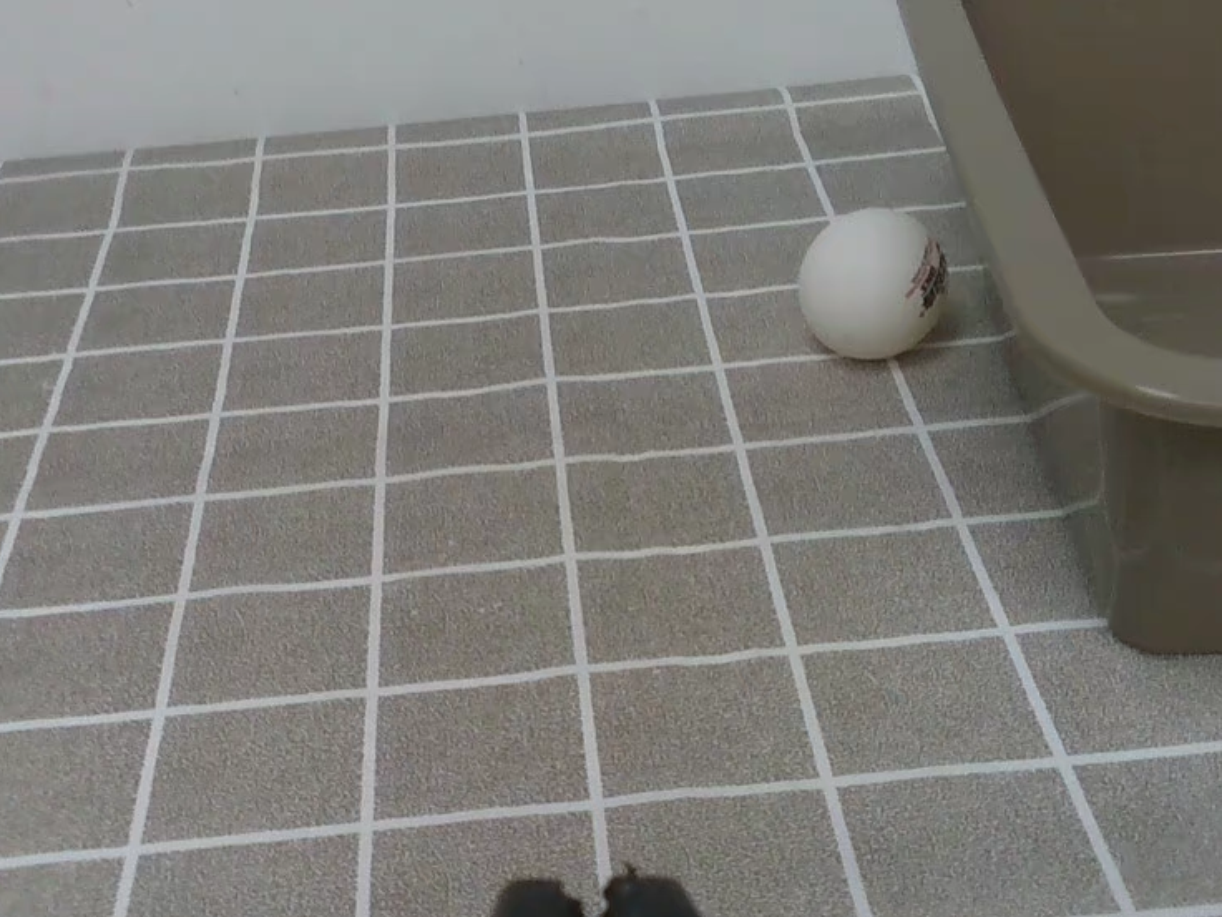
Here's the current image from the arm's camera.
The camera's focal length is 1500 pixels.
- the table tennis ball located at (872, 283) measured width: 39 millimetres.
- camera range to the table tennis ball located at (872, 283): 400 millimetres.
